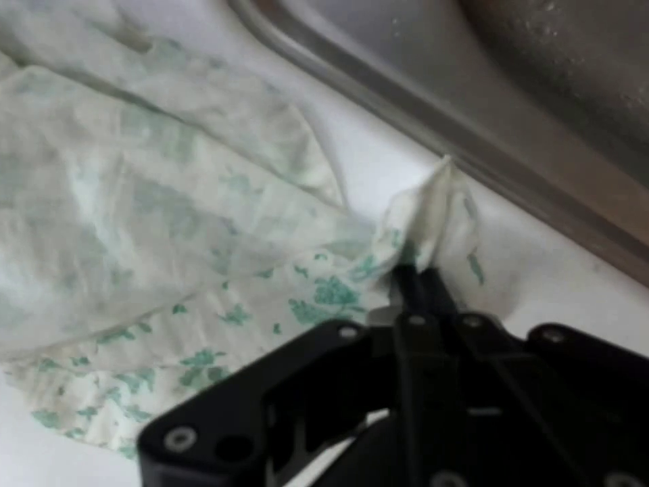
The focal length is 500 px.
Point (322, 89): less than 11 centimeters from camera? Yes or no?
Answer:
No
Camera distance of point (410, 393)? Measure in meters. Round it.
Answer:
Close to 0.09 meters.
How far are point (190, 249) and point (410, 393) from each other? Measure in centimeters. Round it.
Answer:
About 11 centimeters.
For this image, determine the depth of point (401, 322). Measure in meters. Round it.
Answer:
It's 0.13 meters away.
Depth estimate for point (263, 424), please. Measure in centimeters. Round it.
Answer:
Close to 9 centimeters.
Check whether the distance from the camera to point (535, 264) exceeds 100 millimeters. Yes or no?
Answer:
Yes
